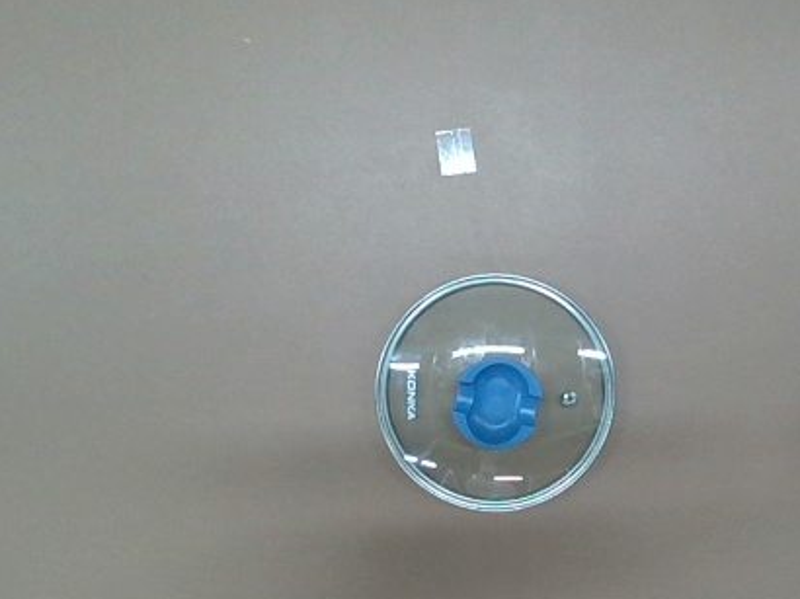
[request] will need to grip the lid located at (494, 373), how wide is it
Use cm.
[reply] 16.9 cm
